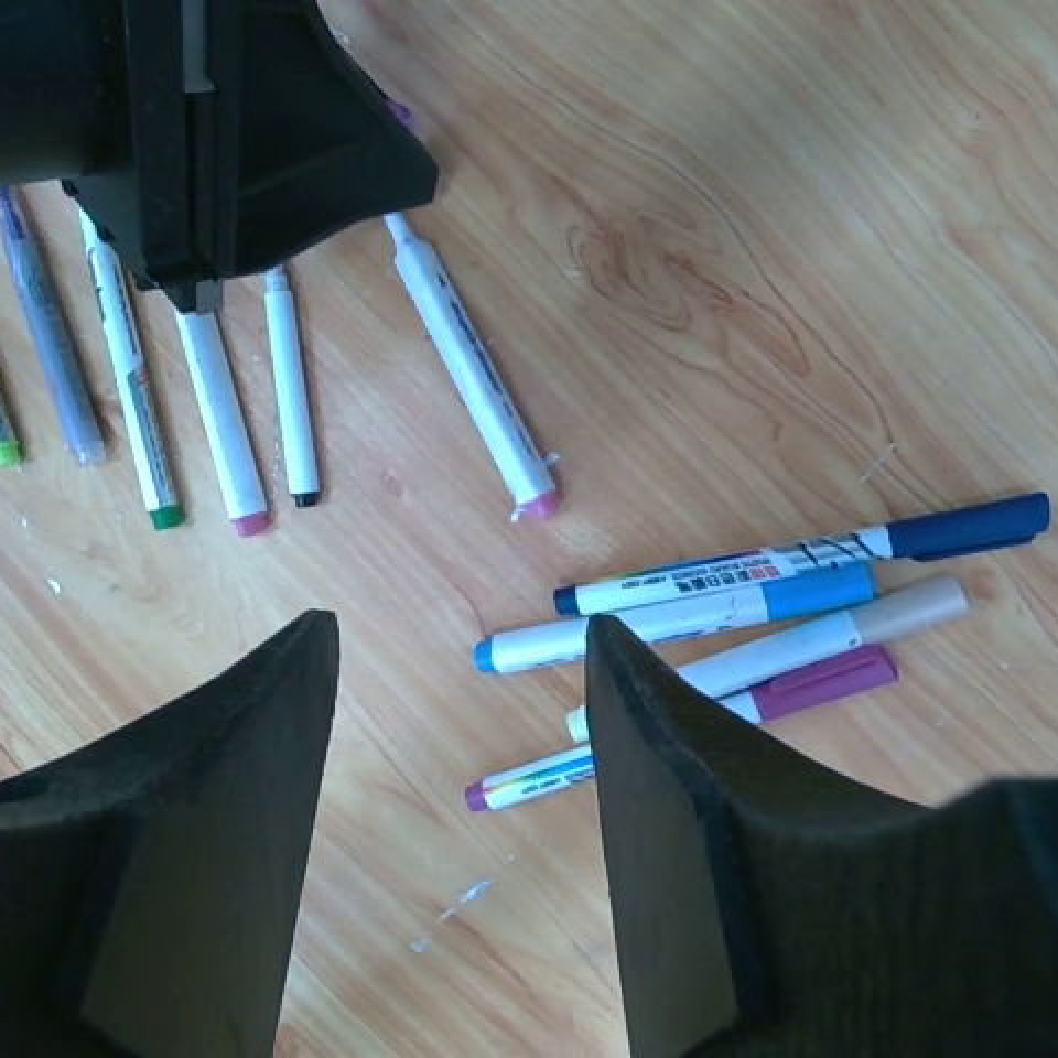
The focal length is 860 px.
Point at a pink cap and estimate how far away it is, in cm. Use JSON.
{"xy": [862, 671], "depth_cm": 25.0}
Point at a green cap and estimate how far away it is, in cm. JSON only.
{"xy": [5, 452], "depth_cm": 31.0}
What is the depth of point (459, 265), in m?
0.271
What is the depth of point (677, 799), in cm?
7.7
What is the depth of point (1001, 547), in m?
0.242
